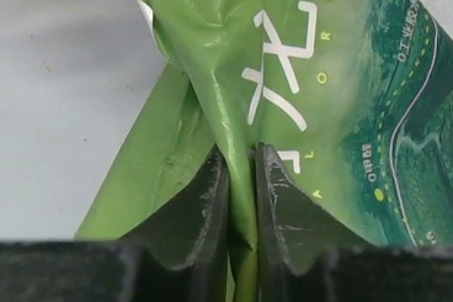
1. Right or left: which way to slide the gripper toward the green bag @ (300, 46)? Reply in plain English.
To line up with the green bag @ (300, 46), the gripper must shift right.
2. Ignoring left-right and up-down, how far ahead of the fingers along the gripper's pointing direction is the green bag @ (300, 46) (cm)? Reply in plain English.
The gripper's remaining advance to be level with the green bag @ (300, 46) is 4.2 centimeters.
